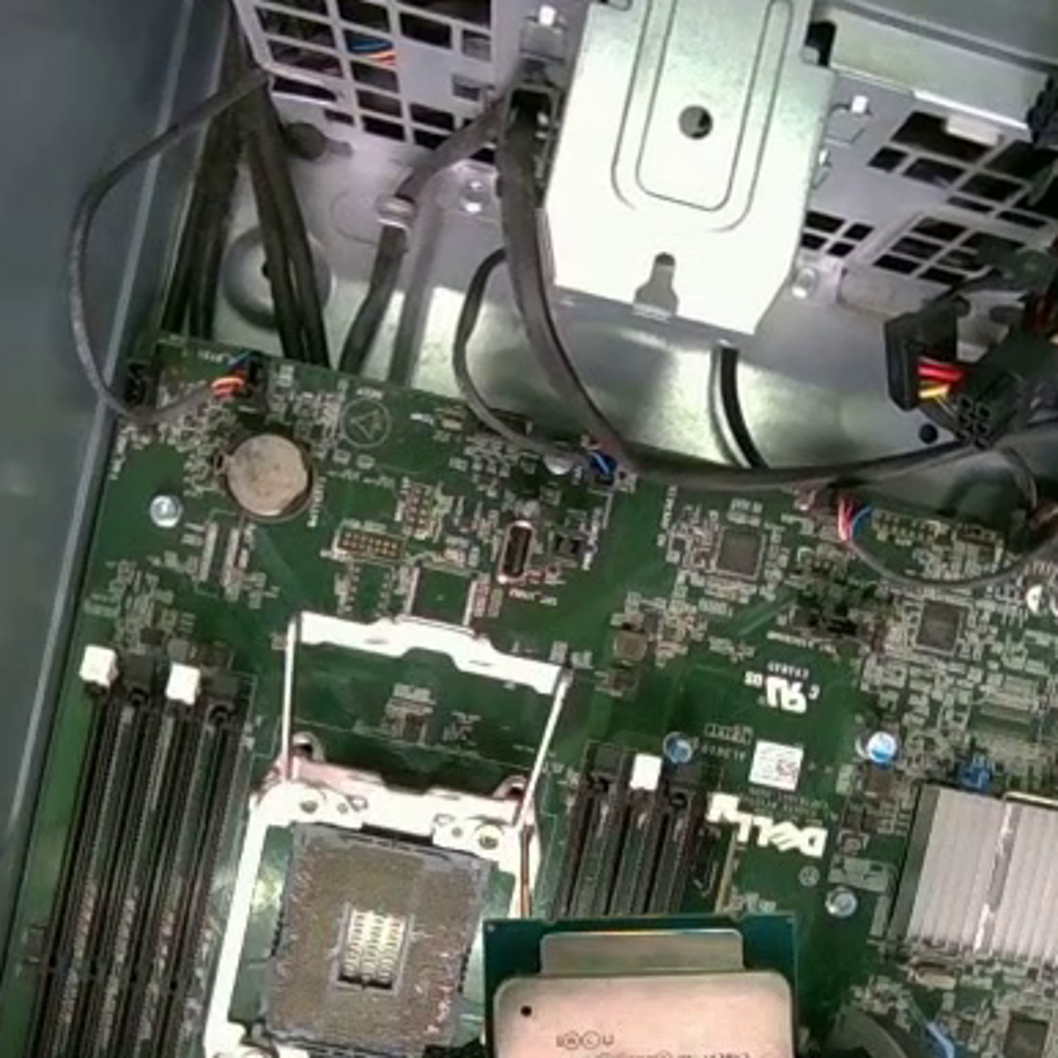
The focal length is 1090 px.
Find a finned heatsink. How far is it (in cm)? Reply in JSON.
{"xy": [996, 878], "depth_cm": 28.8}
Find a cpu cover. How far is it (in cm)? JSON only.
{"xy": [437, 642], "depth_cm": 28.1}
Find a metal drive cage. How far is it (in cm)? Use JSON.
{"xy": [672, 143], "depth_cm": 20.0}
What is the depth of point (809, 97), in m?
0.202
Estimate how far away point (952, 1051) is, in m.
0.287
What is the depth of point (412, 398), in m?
0.278
